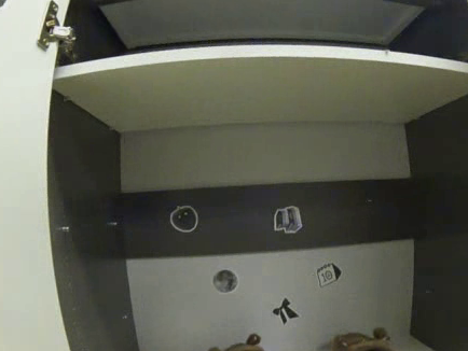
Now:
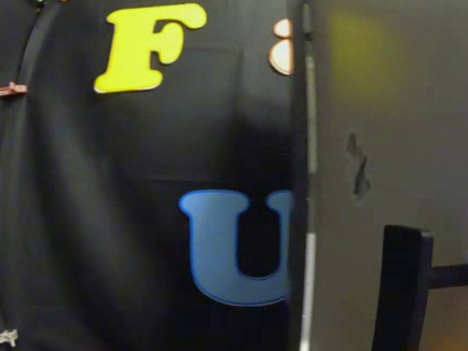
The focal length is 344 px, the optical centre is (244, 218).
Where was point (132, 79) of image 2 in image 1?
out of view
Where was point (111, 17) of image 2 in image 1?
out of view
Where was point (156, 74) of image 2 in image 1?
hidden
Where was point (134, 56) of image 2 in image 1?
out of view
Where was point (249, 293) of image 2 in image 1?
hidden
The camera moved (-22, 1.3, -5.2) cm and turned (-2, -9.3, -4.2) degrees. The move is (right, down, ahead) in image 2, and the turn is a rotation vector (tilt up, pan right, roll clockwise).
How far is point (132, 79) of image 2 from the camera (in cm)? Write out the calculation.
Match in image 1: out of view, so can't triangulate
Depth ~ 80.2 cm
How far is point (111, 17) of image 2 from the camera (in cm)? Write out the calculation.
Match in image 1: out of view, so can't triangulate
Depth ~ 78.8 cm
